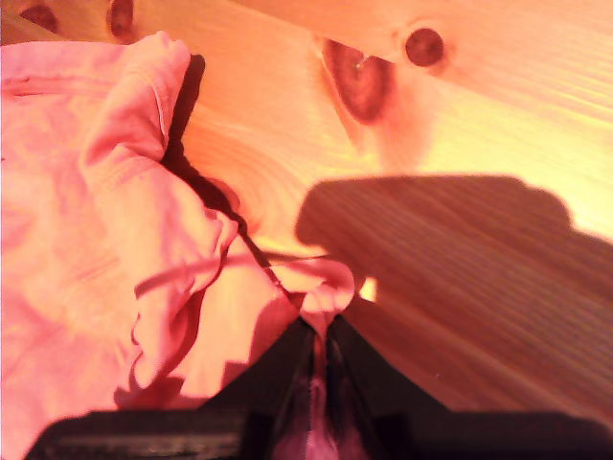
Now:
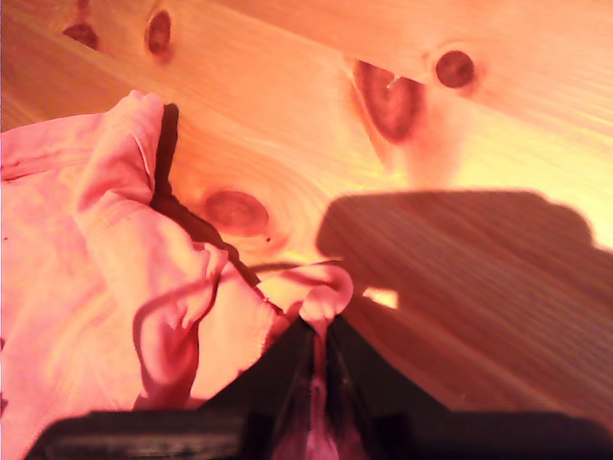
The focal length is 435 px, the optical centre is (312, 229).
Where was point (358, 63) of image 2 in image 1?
[327, 42]
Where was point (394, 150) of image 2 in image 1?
[365, 132]
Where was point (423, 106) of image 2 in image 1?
[393, 86]
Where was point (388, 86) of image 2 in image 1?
[358, 66]
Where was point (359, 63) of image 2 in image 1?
[328, 42]
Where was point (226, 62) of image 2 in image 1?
[192, 43]
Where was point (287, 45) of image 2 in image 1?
[254, 25]
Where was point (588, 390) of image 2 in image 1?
[560, 365]
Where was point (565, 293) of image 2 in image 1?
[536, 270]
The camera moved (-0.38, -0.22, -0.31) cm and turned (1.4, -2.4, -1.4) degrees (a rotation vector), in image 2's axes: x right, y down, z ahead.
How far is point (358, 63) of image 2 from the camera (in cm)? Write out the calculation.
Same point in image 1: (327, 42)
Lens distortion: small
Without the rotation = (327, 42) rotated by (-1.4, 2.4, 1.4) degrees = (349, 55)
Disparity in x = 349 − 358 = -9 px, too small to triangulate
Depth by eye ≈ 18.4 cm
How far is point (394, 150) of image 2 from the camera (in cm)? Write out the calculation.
Same point in image 1: (365, 132)
Lens distortion: small
Without the rotation = (365, 132) rotated by (-1.4, 2.4, 1.4) degrees = (386, 144)
Disparity in x = 386 − 394 = -8 px, too small to triangulate
Depth by eye ≈ 17.2 cm
